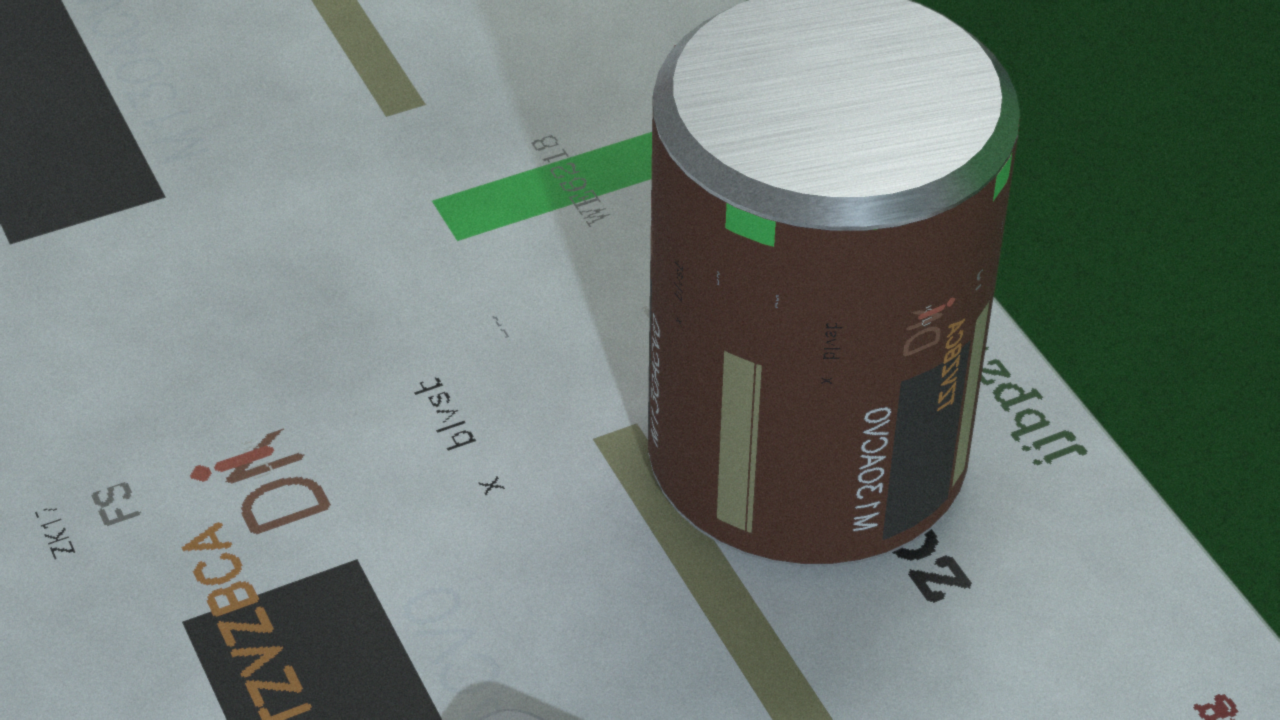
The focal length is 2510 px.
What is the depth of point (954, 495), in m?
0.56
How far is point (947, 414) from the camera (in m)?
0.54
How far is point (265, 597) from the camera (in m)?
0.55
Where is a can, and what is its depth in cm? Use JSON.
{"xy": [823, 272], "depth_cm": 49.0}
